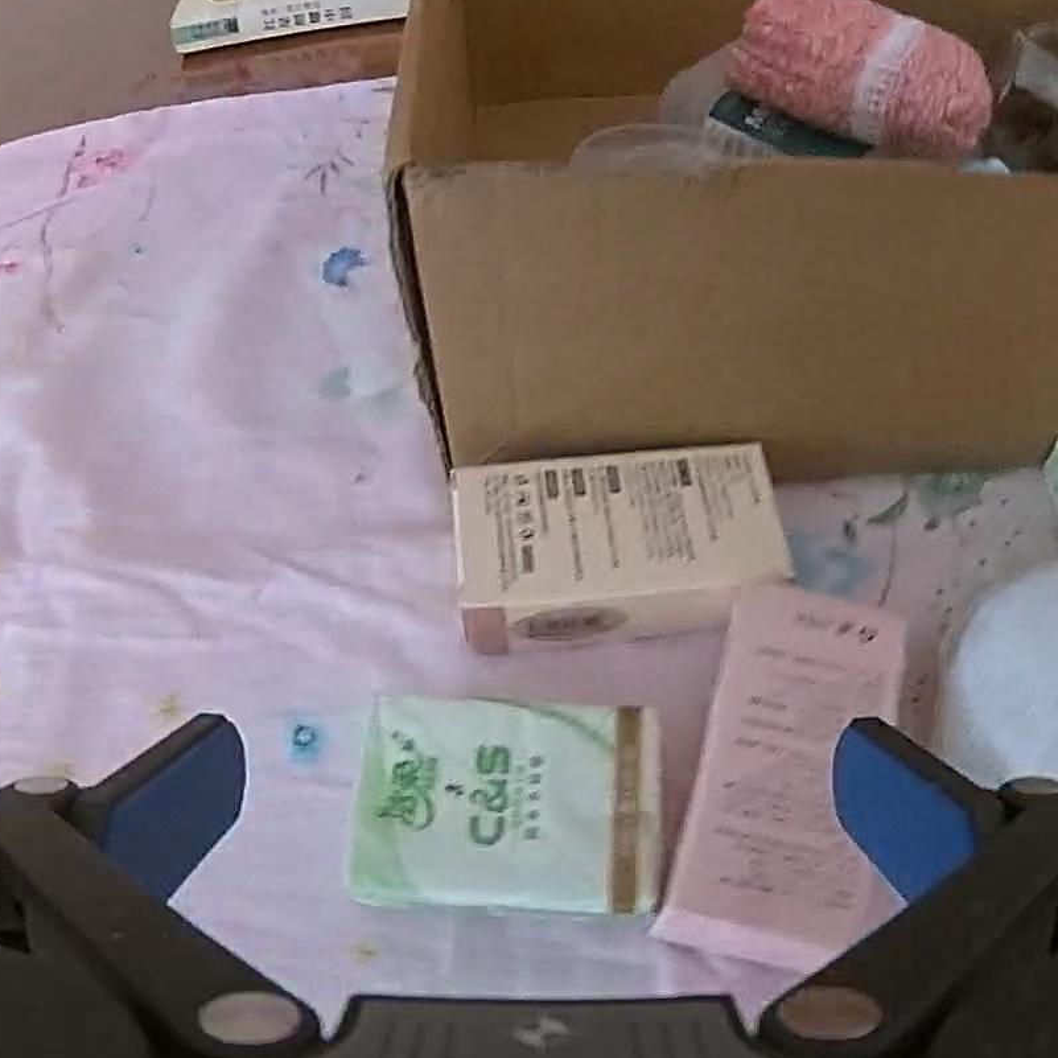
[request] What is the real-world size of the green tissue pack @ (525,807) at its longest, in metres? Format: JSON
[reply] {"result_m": 0.063}
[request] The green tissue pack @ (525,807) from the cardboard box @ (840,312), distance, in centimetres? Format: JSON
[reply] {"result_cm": 12.7}
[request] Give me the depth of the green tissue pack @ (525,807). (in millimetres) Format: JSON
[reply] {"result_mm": 195}
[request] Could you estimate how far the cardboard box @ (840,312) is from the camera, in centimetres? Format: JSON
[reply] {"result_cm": 21.0}
